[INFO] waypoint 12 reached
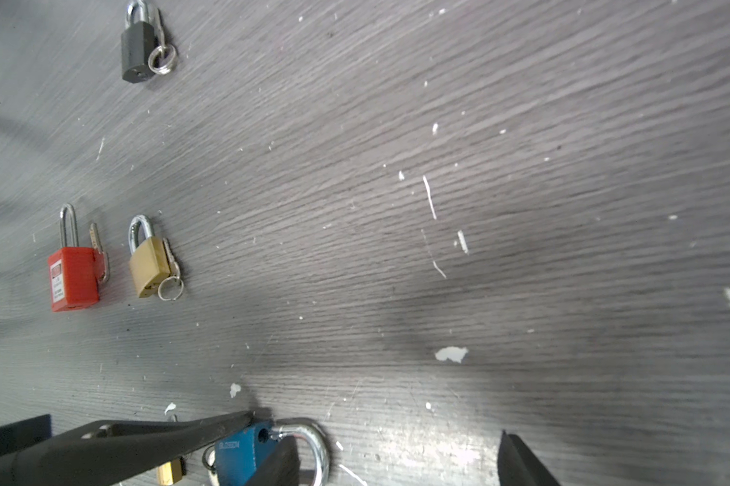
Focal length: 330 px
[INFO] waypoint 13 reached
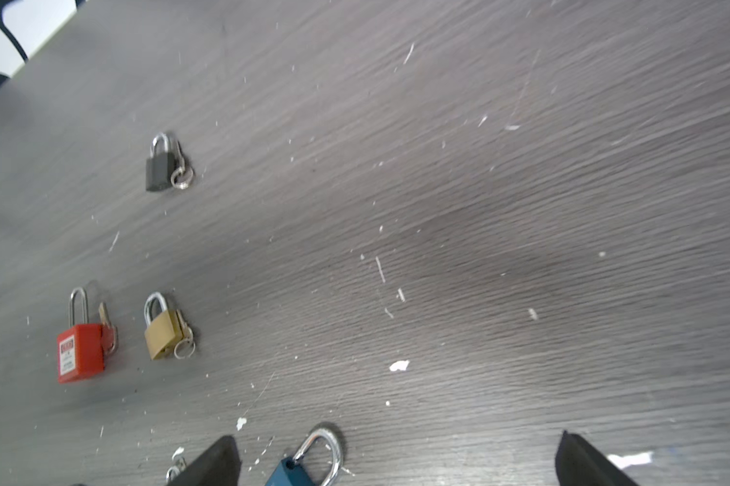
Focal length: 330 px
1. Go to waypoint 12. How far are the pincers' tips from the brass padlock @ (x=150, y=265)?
approx. 21.1 centimetres
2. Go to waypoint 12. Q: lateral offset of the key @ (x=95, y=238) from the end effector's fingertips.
left by 25.8 centimetres
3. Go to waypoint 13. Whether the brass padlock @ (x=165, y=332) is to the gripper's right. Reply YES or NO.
NO
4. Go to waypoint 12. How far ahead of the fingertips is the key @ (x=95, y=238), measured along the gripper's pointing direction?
approx. 20.0 centimetres
